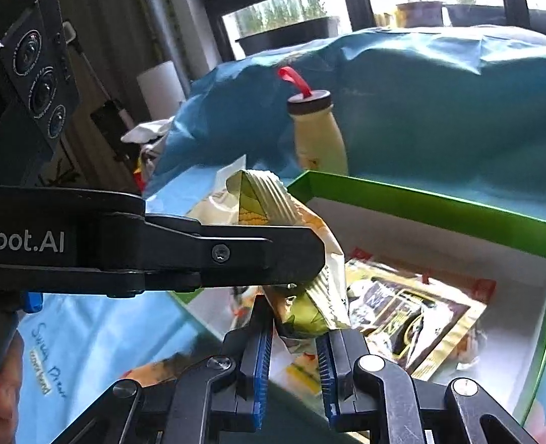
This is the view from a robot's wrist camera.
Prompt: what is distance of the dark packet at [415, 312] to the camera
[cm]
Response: 17 cm.

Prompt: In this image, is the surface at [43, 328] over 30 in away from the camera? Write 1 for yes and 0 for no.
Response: 0

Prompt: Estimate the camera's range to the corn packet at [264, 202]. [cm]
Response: 12 cm.

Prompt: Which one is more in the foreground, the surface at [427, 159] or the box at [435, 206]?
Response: The box at [435, 206].

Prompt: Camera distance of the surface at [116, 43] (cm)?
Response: 122 cm.

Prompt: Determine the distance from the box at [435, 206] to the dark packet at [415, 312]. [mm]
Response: 112 mm.

